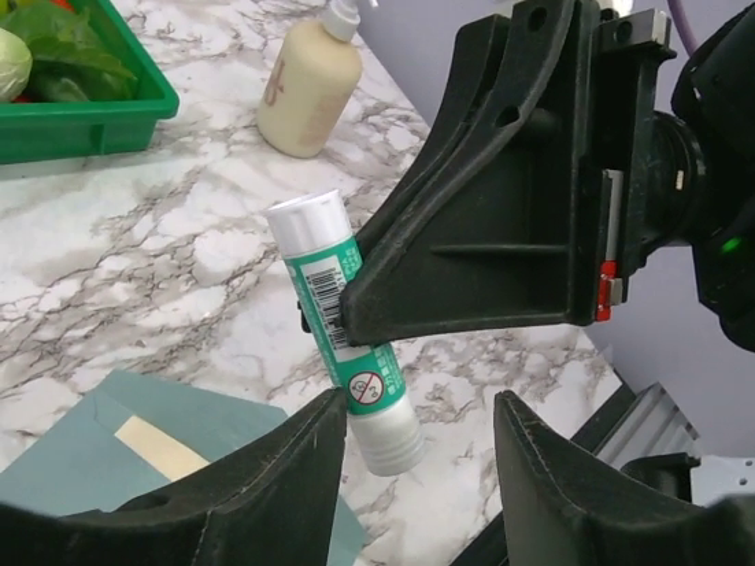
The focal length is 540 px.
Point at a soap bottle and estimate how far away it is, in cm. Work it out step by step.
Pixel: (318, 69)
Opposite edges: (278, 60), (354, 90)
Span in pixels = √((354 − 278)² + (90 − 60)²) = 82 px
Real span ≈ 7.6 cm
Depth = focal length × real span ÷ span in pixels = 540 × 7.6 ÷ 82 = 50.0 cm
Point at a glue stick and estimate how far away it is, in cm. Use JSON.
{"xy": [311, 229], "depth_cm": 13.0}
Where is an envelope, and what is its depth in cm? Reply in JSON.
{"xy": [80, 469], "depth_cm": 33.3}
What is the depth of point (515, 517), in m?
0.108
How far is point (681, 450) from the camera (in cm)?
70.7
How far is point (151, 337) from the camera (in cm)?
39.9
